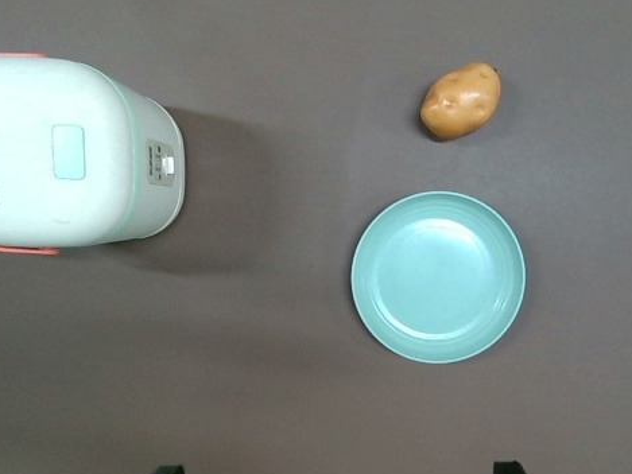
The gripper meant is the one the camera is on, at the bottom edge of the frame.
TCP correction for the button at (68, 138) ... 10 inches to the left, then 5 inches up
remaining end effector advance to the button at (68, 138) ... 11 inches
